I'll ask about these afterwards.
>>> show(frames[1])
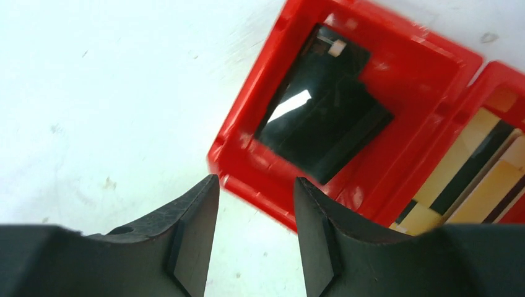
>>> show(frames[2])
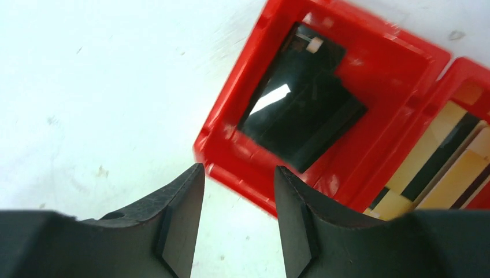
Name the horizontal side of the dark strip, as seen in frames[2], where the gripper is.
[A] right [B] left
B

